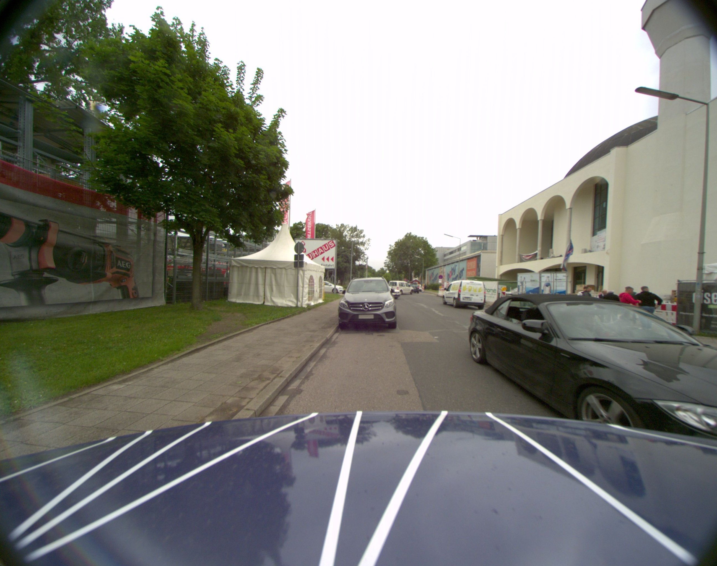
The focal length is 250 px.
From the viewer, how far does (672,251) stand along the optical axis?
14526 mm

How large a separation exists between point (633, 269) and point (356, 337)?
836 inches

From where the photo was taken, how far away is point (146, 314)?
864 centimetres

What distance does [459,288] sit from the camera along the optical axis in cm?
1550

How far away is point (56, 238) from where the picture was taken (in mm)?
6889

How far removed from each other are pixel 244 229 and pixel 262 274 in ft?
18.4

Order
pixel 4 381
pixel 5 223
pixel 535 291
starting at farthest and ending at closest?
pixel 535 291 → pixel 5 223 → pixel 4 381

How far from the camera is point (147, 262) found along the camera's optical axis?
377 inches

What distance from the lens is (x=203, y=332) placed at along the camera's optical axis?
682cm

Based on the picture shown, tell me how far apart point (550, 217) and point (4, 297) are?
4400cm

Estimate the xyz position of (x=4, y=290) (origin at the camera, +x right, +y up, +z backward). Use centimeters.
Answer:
(-838, -11, -594)

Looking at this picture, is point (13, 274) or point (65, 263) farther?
point (65, 263)

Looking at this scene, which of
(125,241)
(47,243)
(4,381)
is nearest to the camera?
(4,381)

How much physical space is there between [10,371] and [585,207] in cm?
3358

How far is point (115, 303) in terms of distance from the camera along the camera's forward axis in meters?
8.46

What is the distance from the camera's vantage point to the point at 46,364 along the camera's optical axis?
4.16m

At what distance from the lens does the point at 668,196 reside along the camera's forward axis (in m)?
15.0

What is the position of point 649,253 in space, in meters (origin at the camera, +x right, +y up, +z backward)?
(17.84, 1.96, -15.49)

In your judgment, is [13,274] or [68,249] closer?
[13,274]

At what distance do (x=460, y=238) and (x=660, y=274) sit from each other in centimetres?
2258

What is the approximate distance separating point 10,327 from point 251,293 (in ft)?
24.7

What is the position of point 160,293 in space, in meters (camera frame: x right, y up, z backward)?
(-8.05, -0.30, -10.18)
